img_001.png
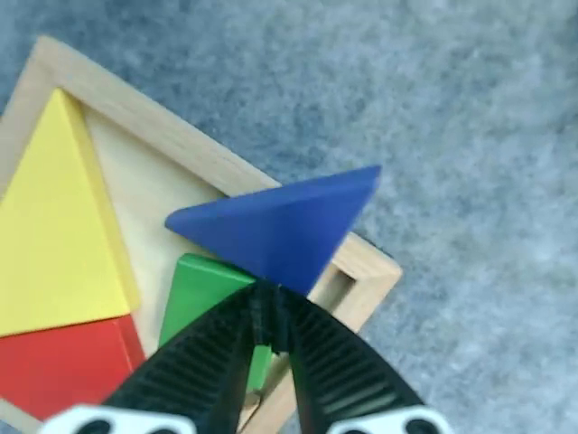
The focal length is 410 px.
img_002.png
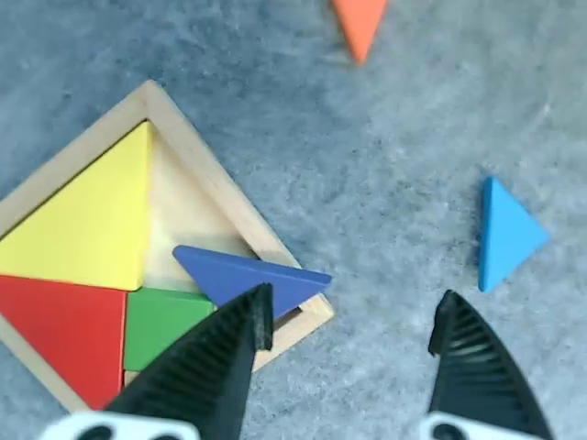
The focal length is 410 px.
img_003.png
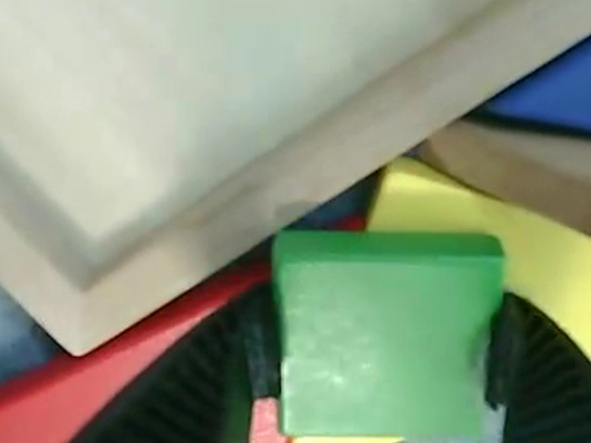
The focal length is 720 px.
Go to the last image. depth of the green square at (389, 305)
10.9 cm
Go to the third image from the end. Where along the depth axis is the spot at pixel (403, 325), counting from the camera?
13.0 cm
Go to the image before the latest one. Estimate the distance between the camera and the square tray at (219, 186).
16.9 cm
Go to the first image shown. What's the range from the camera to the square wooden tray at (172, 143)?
11.4 cm
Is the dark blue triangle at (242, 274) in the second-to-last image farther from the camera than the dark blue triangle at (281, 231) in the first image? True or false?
true
